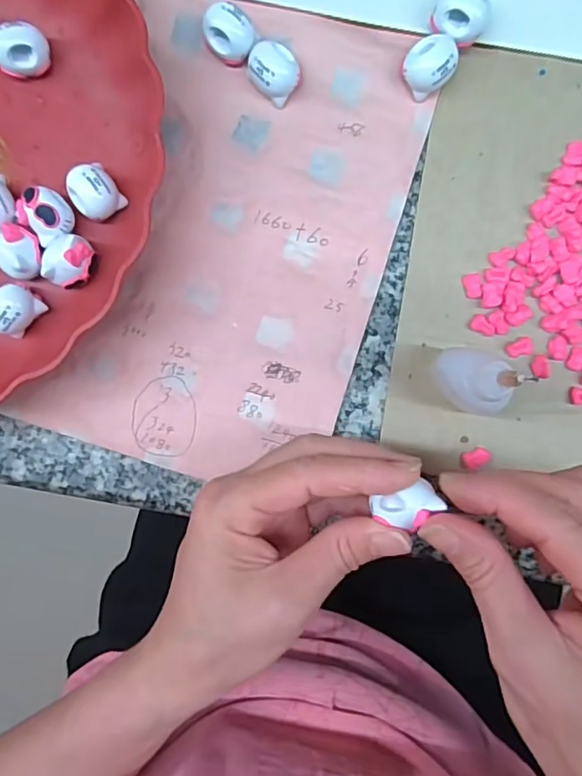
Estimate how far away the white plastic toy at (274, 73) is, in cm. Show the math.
Endpoints: (251, 49), (294, 90)
Actual size ≈ 2.9 cm
Apparent size = √((294 − 251)² + (90 − 49)²) = 59 px
Focal length ≈ 560 px
Distance = focal length × actual size / apparent size = 560 × 2.9 / 59 = 27.5 cm
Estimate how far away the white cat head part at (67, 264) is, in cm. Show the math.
Endpoints: (41, 261), (94, 261)
Actual size ≈ 2.6 cm
Apparent size = 94 − 41 = 53 px
Distance = focal length × actual size / apparent size = 560 × 2.6 / 53 = 27.5 cm
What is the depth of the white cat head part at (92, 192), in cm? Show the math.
Endpoints: (74, 167), (111, 217)
Actual size ≈ 3.1 cm
Apparent size = √((111 − 74)² + (217 − 167)²) = 62 px
Distance = focal length × actual size / apparent size = 560 × 3.1 / 62 = 28.0 cm
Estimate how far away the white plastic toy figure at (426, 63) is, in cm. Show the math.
Endpoints: (405, 82), (456, 45)
Actual size ≈ 3.1 cm
Apparent size = √((456 − 405)² + (82 − 45)²) = 63 px
Distance = focal length × actual size / apparent size = 560 × 3.1 / 63 = 27.6 cm
